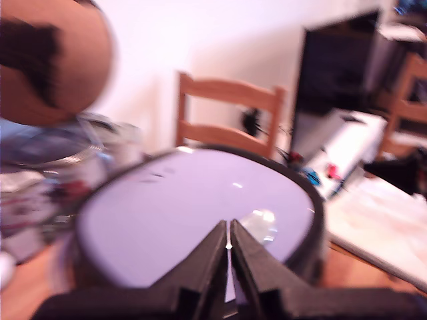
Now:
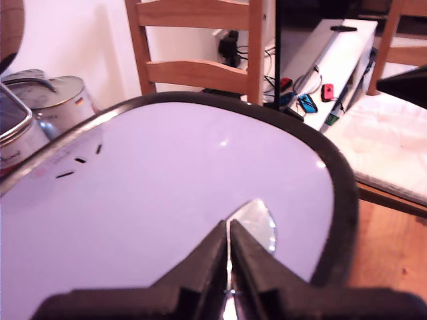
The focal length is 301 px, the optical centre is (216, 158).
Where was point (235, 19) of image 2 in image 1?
[260, 101]
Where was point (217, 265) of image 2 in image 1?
on the gripper
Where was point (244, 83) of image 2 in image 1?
[260, 149]
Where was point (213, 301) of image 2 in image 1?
on the gripper
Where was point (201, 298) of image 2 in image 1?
on the gripper
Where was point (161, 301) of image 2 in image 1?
on the gripper
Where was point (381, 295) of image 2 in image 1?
on the gripper
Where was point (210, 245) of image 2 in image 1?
on the gripper
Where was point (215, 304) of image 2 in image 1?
on the gripper
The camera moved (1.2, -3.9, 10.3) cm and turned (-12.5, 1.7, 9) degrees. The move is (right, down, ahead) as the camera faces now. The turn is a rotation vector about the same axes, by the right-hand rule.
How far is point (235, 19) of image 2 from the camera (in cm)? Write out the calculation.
In image 1: (260, 101)
Lens distortion: small
Without the rotation = (260, 101) rotated by (12.5, -1.7, -9) degrees = (238, 23)
Parallax in y = 23 - 19 = 4 px, too small to triangulate
Depth ~ 50.5 cm
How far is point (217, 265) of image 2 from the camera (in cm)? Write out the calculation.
In image 1: it moves with the camera, so can't triangulate
Depth ~ 9.8 cm
